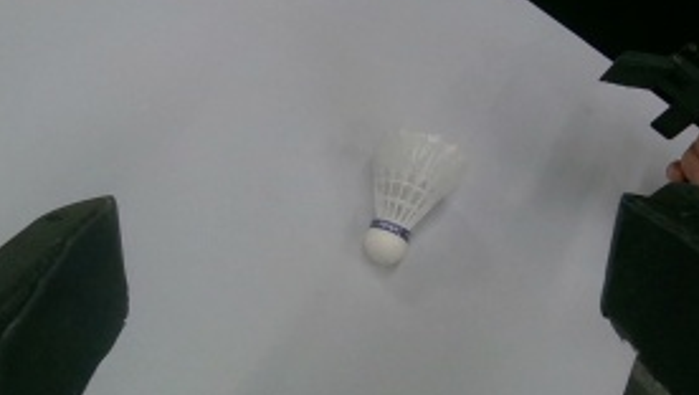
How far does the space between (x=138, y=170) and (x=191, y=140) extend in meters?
0.039

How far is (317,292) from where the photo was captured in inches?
12.61

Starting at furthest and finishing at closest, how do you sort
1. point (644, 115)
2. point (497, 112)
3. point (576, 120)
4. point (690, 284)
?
point (644, 115) → point (576, 120) → point (497, 112) → point (690, 284)

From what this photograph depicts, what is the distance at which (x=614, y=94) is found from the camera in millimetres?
516

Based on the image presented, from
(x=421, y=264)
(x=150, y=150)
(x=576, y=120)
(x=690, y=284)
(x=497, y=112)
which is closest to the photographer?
(x=690, y=284)

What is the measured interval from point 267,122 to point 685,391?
0.311 metres

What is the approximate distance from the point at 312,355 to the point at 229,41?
0.224 metres

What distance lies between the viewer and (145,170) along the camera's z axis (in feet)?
1.032

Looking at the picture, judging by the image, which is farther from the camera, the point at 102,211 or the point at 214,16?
the point at 214,16

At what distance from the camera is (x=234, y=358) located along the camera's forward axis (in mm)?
285

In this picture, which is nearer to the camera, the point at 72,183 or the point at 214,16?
the point at 72,183

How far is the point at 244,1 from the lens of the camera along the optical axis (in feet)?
1.336

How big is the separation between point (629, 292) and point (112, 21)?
1.182 feet

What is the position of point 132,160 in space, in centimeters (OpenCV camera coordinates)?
(-12.8, -2.2, 31.5)

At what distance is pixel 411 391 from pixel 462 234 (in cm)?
11.5

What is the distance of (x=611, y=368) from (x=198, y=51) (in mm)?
347

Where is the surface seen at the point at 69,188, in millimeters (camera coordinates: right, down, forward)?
(-156, -5, 292)

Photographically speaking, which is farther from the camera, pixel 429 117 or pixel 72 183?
pixel 429 117

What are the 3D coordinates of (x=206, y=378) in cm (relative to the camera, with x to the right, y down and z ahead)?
(-7.3, 9.2, 27.5)

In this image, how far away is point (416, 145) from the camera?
335 mm

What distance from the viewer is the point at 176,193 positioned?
316mm

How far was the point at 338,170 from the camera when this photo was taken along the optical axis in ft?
1.199

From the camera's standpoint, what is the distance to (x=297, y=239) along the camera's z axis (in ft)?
1.087
